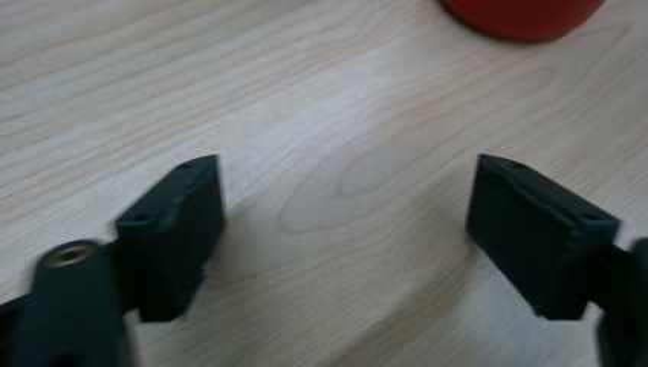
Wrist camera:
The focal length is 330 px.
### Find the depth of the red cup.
around 13.3 centimeters

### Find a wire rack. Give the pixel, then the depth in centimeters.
no wire rack in this image

